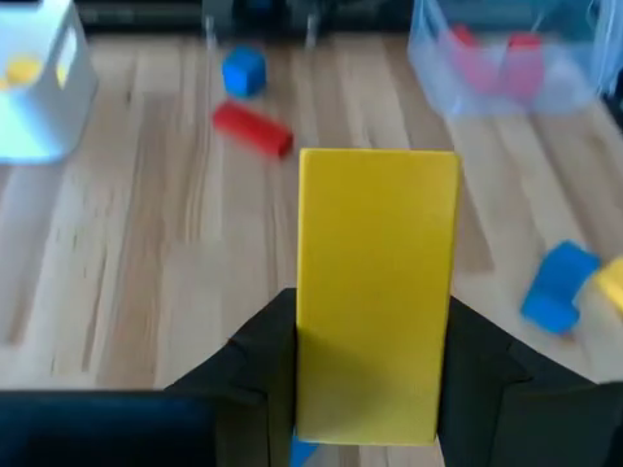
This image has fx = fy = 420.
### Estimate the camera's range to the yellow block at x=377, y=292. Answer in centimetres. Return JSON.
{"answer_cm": 8}

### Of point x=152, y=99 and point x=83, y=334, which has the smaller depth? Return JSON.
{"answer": "point x=83, y=334"}

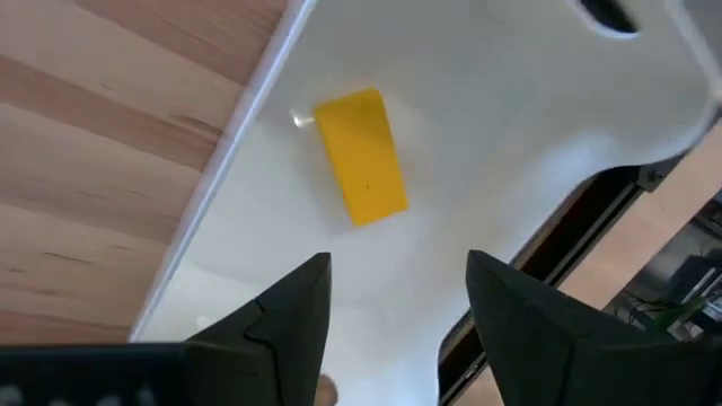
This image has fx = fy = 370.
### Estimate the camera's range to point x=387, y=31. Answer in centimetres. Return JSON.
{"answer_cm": 16}

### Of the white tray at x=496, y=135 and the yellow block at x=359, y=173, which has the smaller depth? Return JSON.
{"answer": "yellow block"}

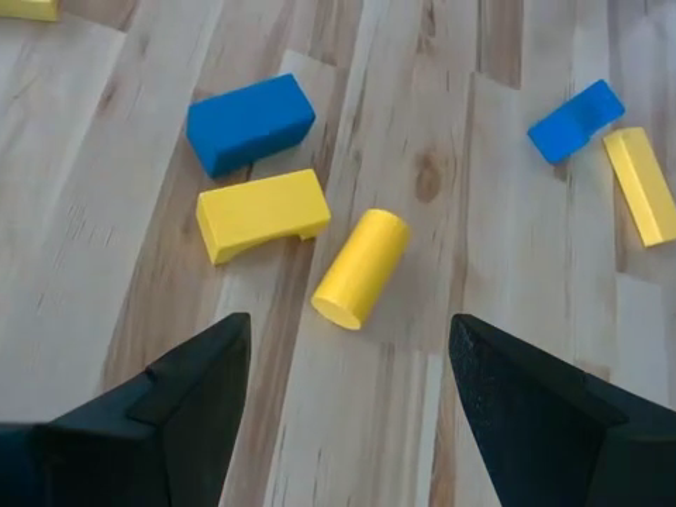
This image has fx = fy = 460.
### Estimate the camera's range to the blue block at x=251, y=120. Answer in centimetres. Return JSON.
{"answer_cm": 23}

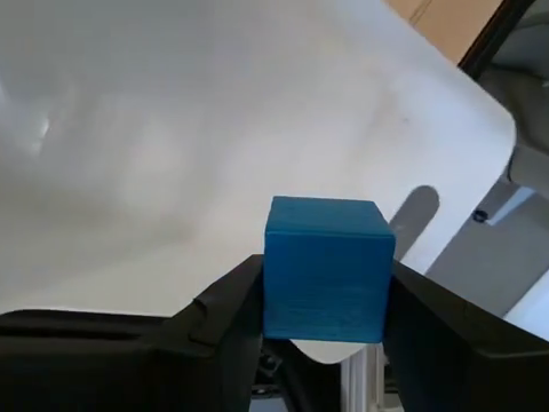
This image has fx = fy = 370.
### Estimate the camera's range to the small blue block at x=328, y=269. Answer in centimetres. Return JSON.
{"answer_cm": 9}

